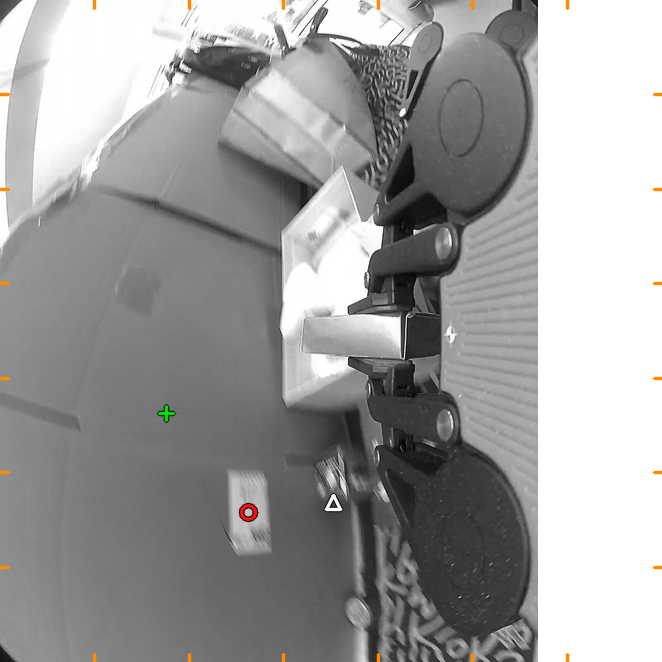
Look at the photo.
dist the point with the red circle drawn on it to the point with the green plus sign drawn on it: 125 millimeters
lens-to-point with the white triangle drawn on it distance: 292 millimeters
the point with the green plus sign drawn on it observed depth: 274 millimeters
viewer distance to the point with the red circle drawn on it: 263 millimeters
